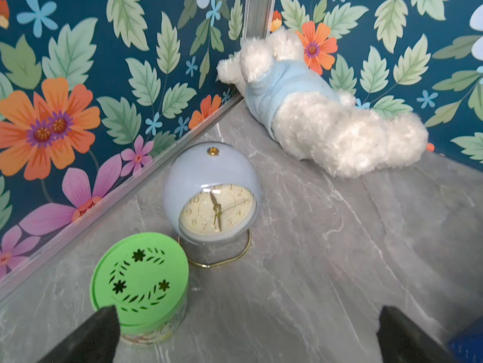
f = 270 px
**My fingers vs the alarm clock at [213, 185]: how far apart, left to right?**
3.3 cm left

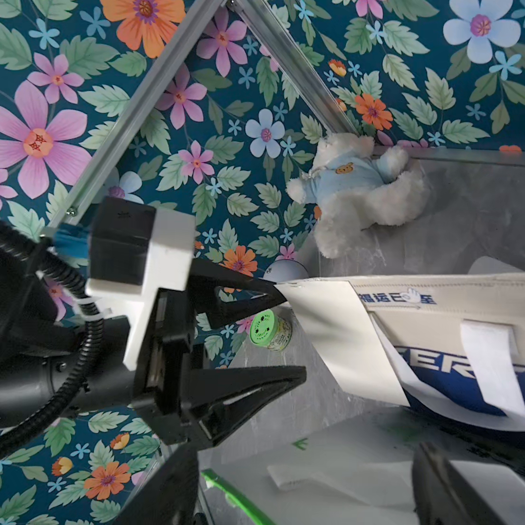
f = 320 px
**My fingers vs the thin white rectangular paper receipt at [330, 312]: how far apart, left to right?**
2.3 cm right

